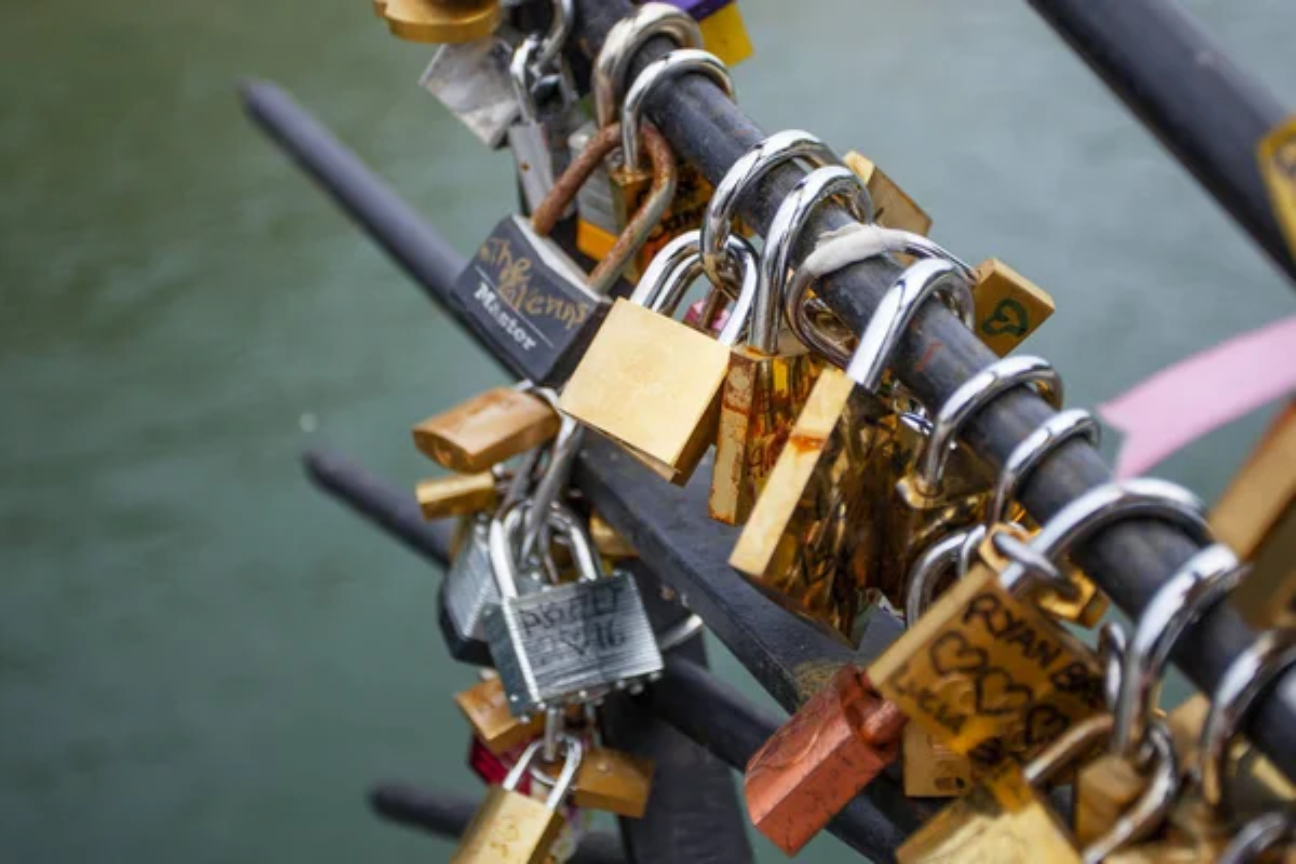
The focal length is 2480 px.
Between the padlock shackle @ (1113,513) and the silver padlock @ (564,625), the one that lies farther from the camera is the silver padlock.
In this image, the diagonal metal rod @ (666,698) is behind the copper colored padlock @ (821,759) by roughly 22.9 cm.
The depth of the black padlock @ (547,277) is 77.0 cm.
